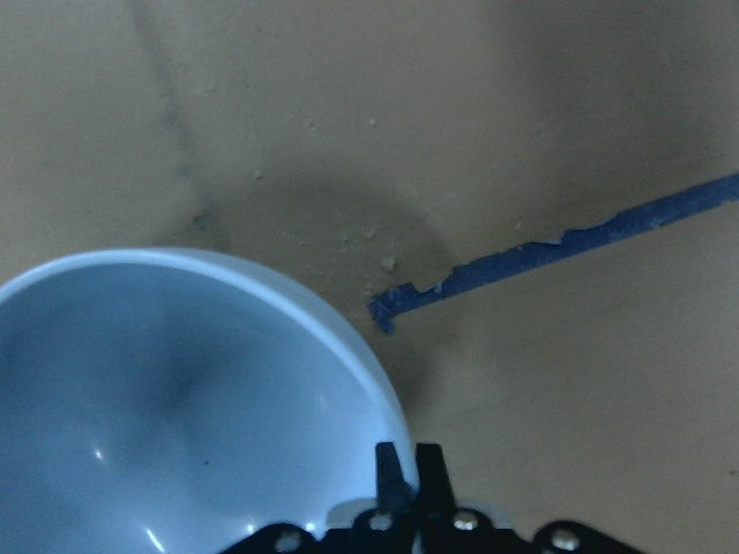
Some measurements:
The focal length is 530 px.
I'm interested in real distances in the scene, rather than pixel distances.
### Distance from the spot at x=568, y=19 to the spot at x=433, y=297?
0.111 m

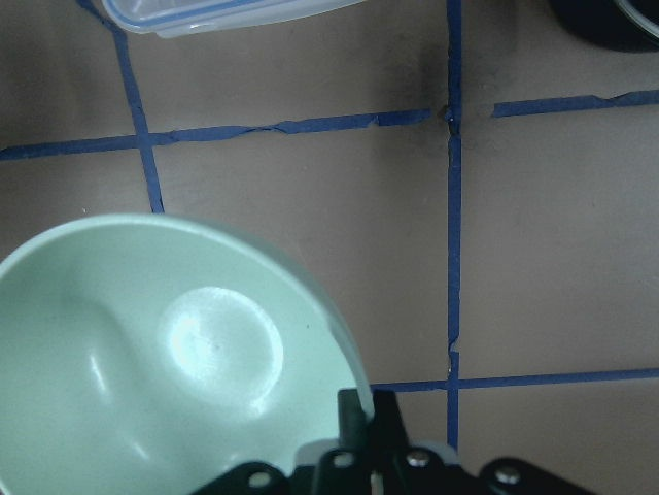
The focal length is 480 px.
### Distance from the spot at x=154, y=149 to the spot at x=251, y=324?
0.236 m

